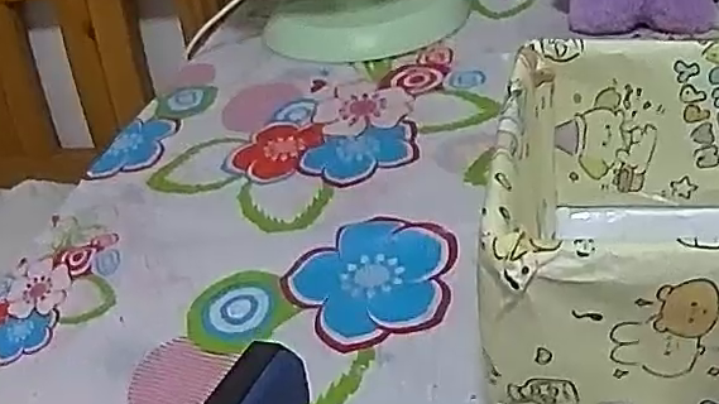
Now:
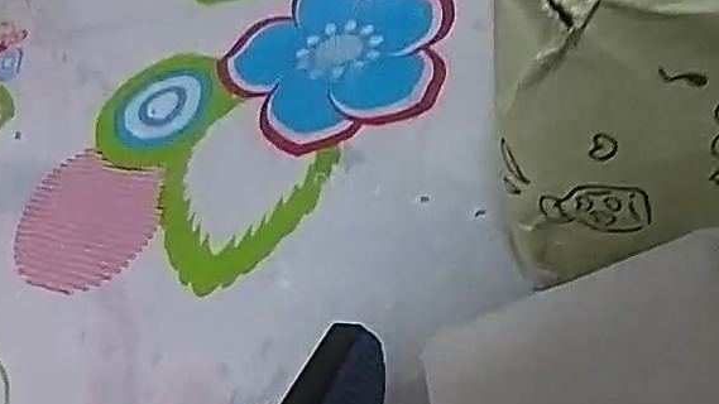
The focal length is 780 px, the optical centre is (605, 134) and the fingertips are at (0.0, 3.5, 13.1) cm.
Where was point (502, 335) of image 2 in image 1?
out of view
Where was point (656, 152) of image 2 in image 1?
[576, 358]
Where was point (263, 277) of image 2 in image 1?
out of view
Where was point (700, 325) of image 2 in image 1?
out of view
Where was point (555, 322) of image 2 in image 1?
out of view
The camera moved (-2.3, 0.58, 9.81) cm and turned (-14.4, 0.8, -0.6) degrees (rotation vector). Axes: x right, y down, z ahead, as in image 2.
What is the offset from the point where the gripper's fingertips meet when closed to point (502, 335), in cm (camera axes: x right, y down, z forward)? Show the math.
In image 1: out of view, so can't triangulate
Depth ≈ 14.3 cm
Right of the camera = (x - centre x) × depth / focal length = (502 - 605) × 14.3 / 780 = -1.9 cm
Down from the camera = (y - centre y) × depth / focal length = (335 - 134) × 14.3 / 780 = 3.7 cm
Offset = (right, down, depth) - fingertips = (-1.9, 3.7, 14.3) - (0.0, 3.5, 13.1) = (-1.9, 0.2, 1.2) cm
Between the fingers? maybe
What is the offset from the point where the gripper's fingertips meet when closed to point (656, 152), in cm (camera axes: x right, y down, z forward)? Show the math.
In image 1: (576, 358)
Lens distortion: small
Corrected for the turn = (576, 358) rotated by (14.4, -0.8, 0.6) degrees = (565, 156)
Disparity in x = 565 - 656 = -91 px
Pixels from centre = 565 - 605 = -40 px
Depth = (focal length × move right - pixels from centre × move ahead) / disparity = (780 × (-2.3) - (-40) × 9.81) / (-91) = (-1794 - (-392.4)) / (-91) = -1401.6 / (-91) = 15.4 cm
Right of the camera = (x - centre x) × depth / focal length = (656 - 605) × 15.4 / 780 = 1.0 cm
Down from the camera = (y - centre y) × depth / focal length = (152 - 134) × 15.4 / 780 = 0.4 cm
Offset = (right, down, depth) - fingertips = (1.0, 0.4, 15.4) - (0.0, 3.5, 13.1) = (1.0, -3.1, 2.3) cm
Between the fingers? no
